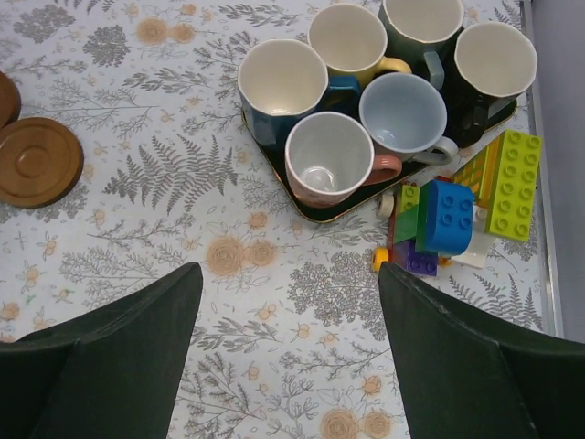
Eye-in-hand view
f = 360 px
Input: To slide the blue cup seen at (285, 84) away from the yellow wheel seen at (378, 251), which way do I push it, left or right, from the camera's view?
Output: Left.
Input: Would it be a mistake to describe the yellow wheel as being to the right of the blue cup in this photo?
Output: No.
